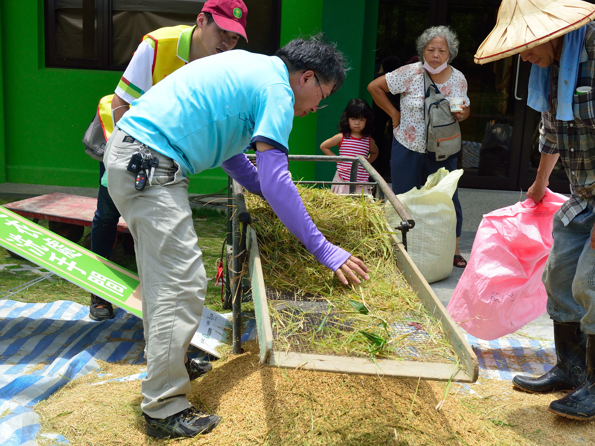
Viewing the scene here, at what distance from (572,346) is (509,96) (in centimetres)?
484

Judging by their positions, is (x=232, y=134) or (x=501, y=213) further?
(x=501, y=213)

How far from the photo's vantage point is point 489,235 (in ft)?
11.5

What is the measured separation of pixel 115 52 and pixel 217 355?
5206 mm

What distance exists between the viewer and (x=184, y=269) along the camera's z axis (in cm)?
252

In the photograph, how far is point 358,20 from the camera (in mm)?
6634

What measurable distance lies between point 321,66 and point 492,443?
160 cm

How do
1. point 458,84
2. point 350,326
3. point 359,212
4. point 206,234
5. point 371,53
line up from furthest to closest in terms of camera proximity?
point 371,53
point 206,234
point 458,84
point 359,212
point 350,326

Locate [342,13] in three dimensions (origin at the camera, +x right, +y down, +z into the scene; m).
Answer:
(0.44, -2.07, 6.66)

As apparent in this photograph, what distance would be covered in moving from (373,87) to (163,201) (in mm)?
3238

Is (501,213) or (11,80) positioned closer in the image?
(501,213)

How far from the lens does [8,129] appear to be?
7650mm

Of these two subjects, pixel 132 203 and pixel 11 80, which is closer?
pixel 132 203

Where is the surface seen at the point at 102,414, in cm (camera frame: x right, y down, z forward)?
(-81, 80, 276)

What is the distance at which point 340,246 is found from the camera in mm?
3030

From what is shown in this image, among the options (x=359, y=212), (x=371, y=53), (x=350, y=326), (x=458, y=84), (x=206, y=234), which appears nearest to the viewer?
(x=350, y=326)

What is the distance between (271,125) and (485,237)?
5.36 ft

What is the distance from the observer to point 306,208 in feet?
11.1

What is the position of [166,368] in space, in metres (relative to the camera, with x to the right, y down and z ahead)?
(-0.50, 0.56, 2.52)

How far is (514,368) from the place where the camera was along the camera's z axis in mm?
3520

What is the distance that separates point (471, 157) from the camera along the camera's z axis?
7.55m

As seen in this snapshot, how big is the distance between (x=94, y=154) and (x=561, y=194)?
4.53 metres

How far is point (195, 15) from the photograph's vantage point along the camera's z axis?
292 inches
